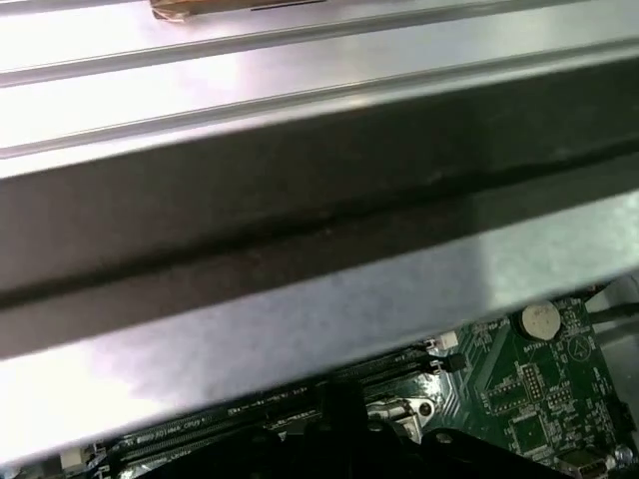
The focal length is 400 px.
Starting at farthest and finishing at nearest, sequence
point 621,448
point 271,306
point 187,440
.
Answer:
point 621,448
point 187,440
point 271,306

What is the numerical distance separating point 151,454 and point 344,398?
10.2cm

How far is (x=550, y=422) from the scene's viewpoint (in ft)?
0.606

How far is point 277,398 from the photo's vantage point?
0.553 ft

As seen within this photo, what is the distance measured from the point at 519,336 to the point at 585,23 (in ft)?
0.683

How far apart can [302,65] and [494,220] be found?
0.215 m

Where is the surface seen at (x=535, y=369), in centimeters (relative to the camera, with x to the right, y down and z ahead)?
(10.4, 6.0, 18.8)

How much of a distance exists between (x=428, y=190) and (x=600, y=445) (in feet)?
0.732

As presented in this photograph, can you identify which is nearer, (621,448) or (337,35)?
(621,448)

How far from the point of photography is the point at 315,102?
0.218 meters

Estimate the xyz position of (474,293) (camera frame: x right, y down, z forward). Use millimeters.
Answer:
(12, 4, 31)

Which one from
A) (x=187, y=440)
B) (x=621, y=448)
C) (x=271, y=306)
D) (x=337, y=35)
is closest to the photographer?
(x=271, y=306)

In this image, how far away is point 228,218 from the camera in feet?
0.091

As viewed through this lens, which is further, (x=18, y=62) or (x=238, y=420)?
(x=18, y=62)

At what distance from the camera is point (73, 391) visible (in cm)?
2.6

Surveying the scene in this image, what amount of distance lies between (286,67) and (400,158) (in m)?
0.213

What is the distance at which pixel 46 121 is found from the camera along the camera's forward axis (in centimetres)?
19.3

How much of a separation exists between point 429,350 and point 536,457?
0.074 m

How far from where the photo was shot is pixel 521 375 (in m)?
0.187

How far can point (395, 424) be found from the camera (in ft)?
0.499

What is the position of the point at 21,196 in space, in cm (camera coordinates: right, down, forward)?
(-2.0, -0.3, 2.6)

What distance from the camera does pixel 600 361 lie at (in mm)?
194

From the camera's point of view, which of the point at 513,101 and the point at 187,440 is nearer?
the point at 513,101
